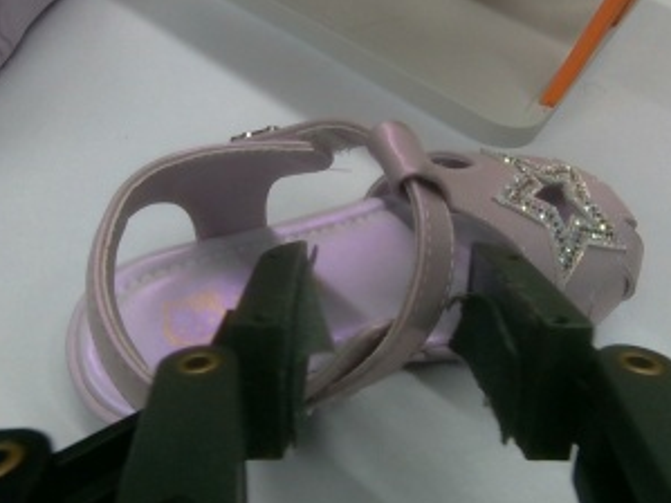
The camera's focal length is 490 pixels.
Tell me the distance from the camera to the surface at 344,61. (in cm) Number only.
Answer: 24.0
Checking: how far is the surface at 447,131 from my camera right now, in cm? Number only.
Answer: 22.3
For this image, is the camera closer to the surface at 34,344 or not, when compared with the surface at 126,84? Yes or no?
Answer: yes
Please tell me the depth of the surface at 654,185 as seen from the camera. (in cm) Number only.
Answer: 22.4
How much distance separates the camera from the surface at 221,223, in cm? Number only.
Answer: 14.4
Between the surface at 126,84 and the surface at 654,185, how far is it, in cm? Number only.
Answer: 24.4
